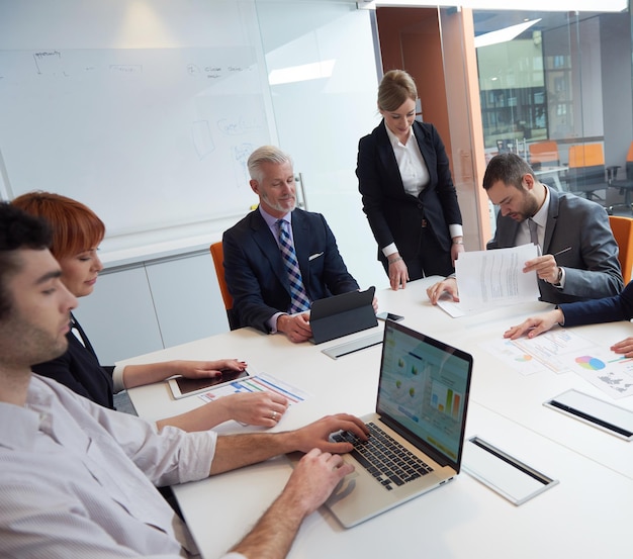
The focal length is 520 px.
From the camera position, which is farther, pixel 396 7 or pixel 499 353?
pixel 396 7

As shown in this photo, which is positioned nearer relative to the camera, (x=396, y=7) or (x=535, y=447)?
(x=535, y=447)

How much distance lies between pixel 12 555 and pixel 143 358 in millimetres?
1370

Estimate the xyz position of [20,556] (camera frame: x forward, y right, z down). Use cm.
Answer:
(70, -40, 37)

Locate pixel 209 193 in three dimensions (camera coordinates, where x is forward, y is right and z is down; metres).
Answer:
(3.91, -0.80, -0.64)

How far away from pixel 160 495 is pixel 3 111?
3067 millimetres

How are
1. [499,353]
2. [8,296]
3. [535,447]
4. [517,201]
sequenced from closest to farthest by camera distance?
[8,296] → [535,447] → [499,353] → [517,201]

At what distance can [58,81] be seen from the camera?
3.33 metres

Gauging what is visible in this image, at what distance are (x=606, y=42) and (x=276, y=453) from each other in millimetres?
4933

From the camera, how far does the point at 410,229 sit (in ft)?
9.11

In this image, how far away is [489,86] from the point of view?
4.60 m

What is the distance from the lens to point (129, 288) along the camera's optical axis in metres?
3.46

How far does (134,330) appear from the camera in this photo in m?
3.54

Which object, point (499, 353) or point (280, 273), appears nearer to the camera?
point (499, 353)

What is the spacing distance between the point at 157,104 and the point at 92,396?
269cm

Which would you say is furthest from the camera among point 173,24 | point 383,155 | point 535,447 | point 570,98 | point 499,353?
point 570,98

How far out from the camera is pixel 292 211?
7.88ft

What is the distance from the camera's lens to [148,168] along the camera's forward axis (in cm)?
366

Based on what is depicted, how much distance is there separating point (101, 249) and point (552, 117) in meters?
3.94

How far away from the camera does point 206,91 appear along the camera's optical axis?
3.81 metres

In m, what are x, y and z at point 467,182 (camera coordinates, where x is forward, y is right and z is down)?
(4.55, 1.31, -0.84)

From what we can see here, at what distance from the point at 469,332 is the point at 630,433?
0.70 metres

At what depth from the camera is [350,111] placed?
4.28 meters
